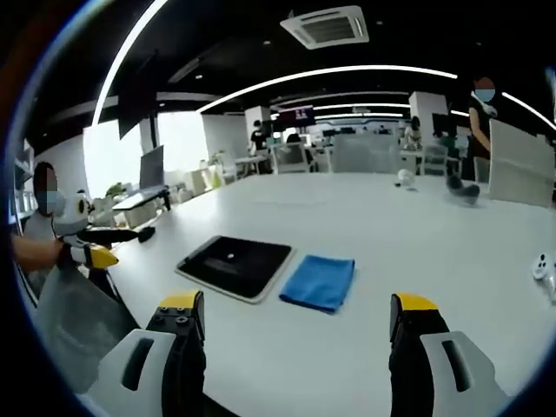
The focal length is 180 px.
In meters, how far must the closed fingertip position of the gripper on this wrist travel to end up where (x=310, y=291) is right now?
0.14

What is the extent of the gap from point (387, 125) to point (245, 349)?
6547 millimetres

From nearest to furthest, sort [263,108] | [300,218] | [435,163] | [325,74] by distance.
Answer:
[300,218] < [435,163] < [325,74] < [263,108]

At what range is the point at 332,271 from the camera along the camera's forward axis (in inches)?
11.39

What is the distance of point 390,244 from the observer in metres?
0.35

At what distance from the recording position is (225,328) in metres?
0.20

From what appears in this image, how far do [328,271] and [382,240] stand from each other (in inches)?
6.53

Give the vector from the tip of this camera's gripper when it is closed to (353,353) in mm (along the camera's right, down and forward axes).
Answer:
(60, 105, 29)

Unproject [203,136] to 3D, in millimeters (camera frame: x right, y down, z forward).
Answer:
(-2759, -2421, 5002)

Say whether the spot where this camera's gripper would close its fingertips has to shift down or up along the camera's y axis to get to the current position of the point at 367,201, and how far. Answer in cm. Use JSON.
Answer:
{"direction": "up", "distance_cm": 9.8}

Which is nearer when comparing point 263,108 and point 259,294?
point 259,294

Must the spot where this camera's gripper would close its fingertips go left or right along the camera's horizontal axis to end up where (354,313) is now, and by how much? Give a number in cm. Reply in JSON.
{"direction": "right", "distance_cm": 7.5}

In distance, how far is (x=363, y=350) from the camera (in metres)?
0.16

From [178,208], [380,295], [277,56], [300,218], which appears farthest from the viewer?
[277,56]

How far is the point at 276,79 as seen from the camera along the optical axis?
3.79 meters

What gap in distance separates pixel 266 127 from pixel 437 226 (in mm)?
4523

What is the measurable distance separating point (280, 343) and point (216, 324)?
0.317 ft

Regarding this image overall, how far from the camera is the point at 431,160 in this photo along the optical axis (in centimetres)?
222.5

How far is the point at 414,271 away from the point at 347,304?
0.474ft

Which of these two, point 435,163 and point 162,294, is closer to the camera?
point 162,294

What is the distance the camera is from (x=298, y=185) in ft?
3.03

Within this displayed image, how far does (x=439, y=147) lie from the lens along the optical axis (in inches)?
84.30

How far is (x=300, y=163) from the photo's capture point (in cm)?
232.4

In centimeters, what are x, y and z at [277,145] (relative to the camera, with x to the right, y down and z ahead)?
(-17.2, -88.6, 229.2)

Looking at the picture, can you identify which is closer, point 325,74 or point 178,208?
point 178,208

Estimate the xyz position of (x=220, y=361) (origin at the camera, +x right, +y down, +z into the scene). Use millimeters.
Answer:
(-85, 179, 154)

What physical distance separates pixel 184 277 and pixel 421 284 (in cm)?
43.8
